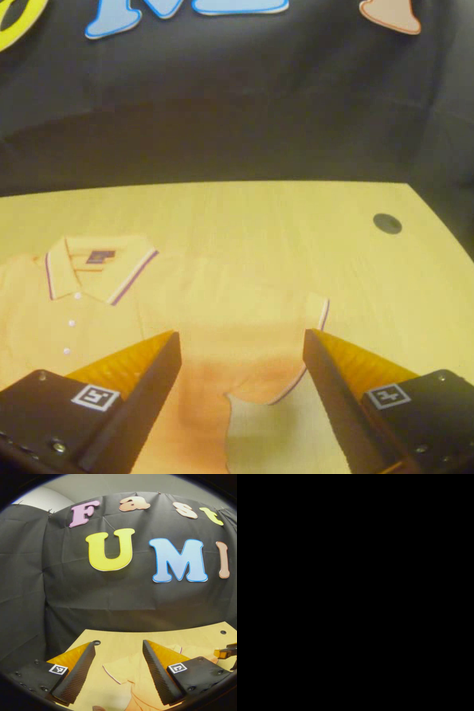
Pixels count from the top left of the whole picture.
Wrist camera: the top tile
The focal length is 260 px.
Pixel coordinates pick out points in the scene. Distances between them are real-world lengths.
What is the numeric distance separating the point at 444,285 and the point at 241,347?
0.293 m

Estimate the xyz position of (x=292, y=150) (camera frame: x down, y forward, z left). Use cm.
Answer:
(-18.5, 44.8, -10.5)

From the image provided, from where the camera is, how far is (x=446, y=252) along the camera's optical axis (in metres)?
0.314

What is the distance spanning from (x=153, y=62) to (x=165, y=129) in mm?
147

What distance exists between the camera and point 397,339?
22.0 centimetres

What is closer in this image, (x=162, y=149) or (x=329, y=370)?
(x=329, y=370)

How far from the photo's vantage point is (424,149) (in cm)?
42.6

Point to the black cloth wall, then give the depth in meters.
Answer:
(226, 108), 0.390 meters

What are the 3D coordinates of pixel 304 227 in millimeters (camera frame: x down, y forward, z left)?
(-16, 375, -101)

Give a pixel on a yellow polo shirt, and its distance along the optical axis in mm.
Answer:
[82, 316], 248 mm

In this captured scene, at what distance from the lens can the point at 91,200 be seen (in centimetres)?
44.7

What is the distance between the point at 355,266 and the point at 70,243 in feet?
1.369

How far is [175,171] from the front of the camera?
472 mm

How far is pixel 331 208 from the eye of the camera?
1.355ft

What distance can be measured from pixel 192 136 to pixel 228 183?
0.124m

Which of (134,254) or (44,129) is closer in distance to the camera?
(134,254)

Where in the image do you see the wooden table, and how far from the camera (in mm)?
(289,236), 361 mm

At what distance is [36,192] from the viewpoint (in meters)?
0.483

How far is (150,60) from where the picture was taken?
0.317m

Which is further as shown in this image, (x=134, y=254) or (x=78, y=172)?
(x=78, y=172)
